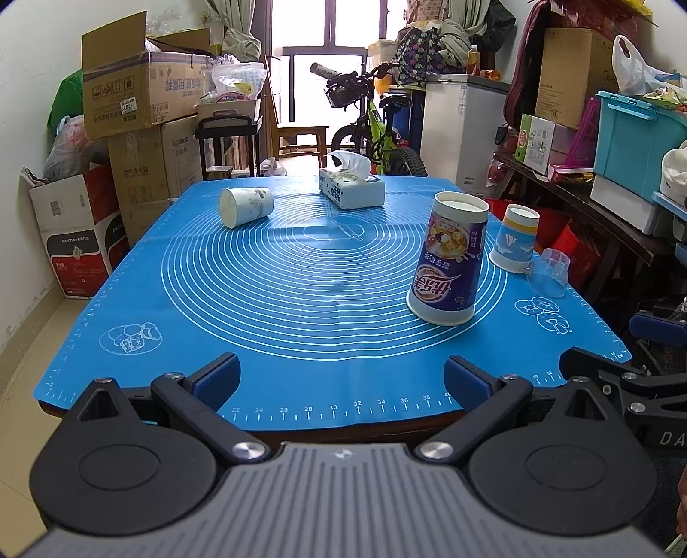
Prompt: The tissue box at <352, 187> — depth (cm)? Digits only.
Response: 56

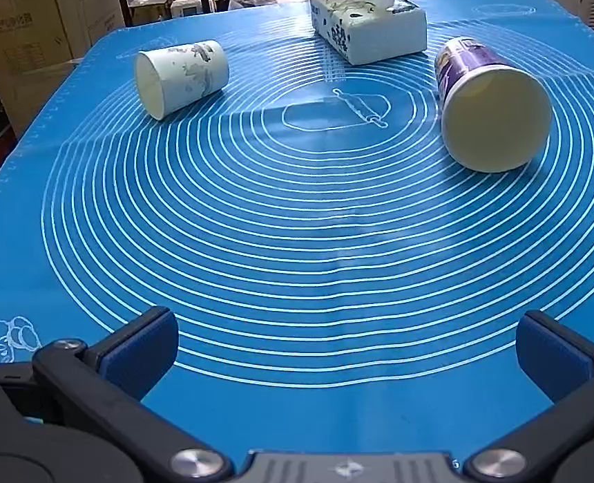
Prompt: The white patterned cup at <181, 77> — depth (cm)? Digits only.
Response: 45

